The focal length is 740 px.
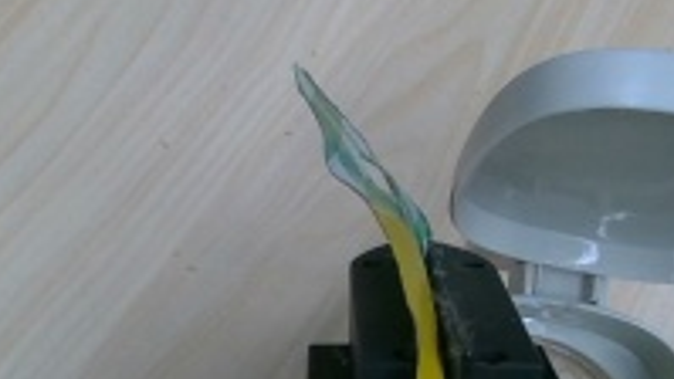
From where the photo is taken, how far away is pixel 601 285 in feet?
0.60

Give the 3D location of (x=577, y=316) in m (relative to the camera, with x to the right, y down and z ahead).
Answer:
(0.062, 0.033, 0.185)

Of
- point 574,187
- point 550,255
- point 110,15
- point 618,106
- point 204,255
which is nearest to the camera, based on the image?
point 618,106

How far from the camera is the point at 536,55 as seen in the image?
326mm

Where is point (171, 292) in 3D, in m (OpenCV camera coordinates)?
(-0.063, 0.040, 0.279)

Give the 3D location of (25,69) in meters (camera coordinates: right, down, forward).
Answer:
(-0.127, -0.049, 0.308)

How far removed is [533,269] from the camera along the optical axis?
0.605ft

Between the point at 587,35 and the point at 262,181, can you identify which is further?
the point at 587,35

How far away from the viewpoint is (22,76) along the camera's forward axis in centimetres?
30.7

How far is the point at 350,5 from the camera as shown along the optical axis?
328 mm

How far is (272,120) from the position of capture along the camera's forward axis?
12.09 inches

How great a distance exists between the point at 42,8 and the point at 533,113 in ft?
0.84

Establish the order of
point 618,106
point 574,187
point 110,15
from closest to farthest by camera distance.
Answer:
point 618,106, point 574,187, point 110,15

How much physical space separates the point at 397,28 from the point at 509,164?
7.22 inches

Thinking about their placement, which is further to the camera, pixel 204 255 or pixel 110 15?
pixel 110 15

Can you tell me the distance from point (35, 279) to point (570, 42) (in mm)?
244

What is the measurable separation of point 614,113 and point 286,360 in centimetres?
17.6

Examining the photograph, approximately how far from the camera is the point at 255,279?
0.28m

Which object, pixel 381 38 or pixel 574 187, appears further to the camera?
pixel 381 38

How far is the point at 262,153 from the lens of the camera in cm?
30.2

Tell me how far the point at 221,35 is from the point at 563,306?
0.20 metres

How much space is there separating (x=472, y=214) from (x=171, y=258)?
5.83 inches

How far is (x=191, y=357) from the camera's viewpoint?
271mm
